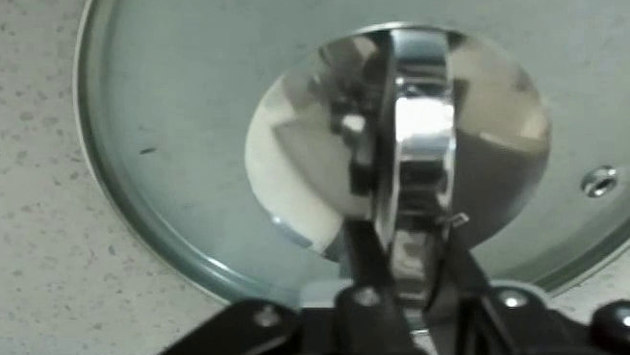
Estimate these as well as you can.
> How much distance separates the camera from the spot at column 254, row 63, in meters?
Looks like 0.193 m.
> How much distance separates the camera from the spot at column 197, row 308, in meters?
Looks like 0.255 m.
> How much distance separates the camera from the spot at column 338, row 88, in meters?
Looks like 0.189 m.
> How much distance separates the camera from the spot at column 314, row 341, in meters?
Looks like 0.123 m.
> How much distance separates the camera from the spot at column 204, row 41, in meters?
Looks like 0.189 m.
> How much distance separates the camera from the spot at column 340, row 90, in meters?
Looks like 0.189 m.
